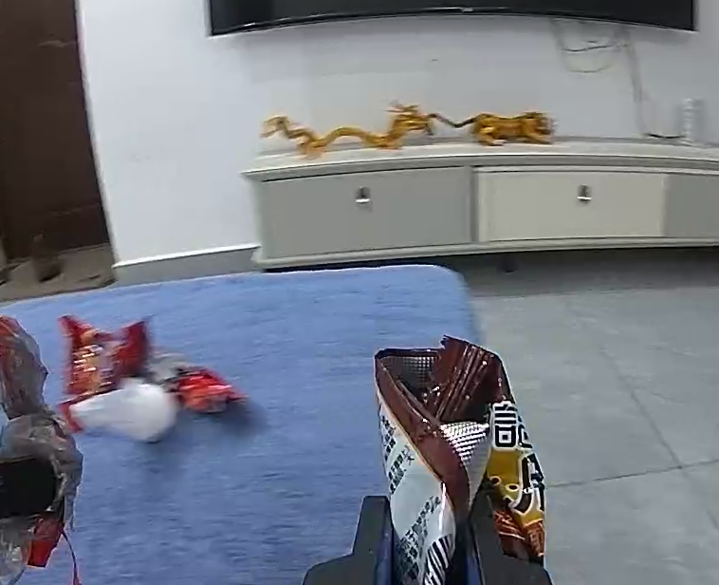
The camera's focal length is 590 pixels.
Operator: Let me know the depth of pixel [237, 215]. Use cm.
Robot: 194.9
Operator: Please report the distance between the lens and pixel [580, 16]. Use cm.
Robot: 161.1
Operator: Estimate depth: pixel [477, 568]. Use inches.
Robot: 3.5
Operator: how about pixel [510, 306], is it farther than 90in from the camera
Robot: No
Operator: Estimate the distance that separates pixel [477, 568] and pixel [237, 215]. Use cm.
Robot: 193.6
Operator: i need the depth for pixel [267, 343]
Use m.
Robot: 0.467
